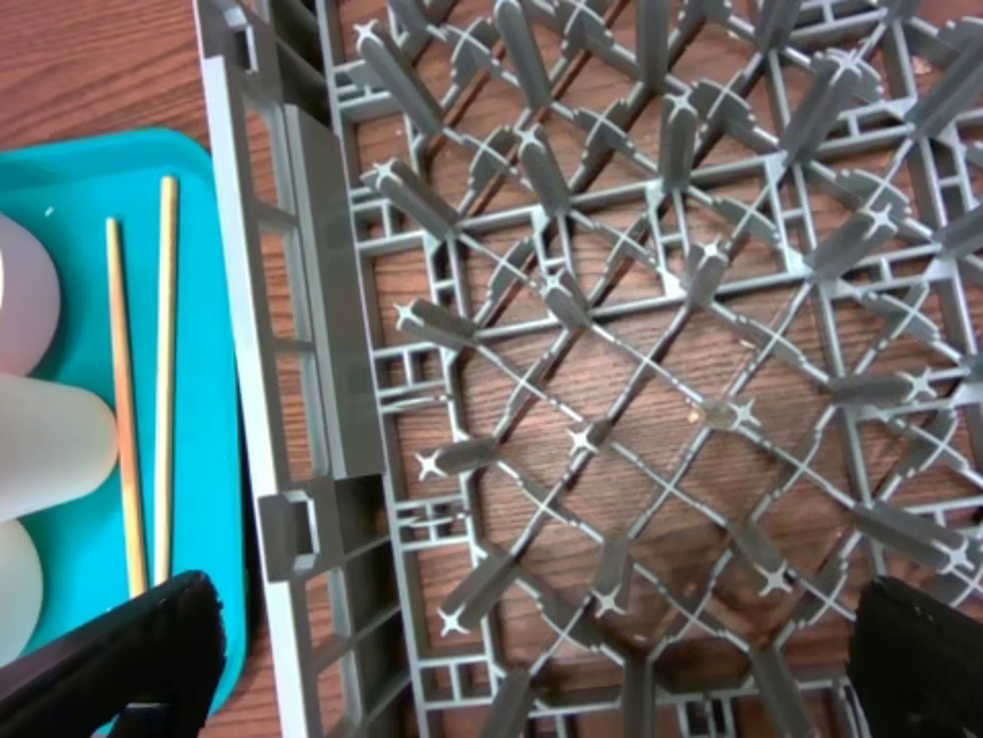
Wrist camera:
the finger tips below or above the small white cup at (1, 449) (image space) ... below
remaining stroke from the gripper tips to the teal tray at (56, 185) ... 30.4 centimetres
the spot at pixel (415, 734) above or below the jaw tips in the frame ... below
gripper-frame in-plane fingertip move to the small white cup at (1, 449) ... left: 22.1 centimetres / down: 7.2 centimetres
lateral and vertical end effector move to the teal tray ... left: 27.1 centimetres / up: 1.0 centimetres
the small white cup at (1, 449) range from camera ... 27.0 centimetres
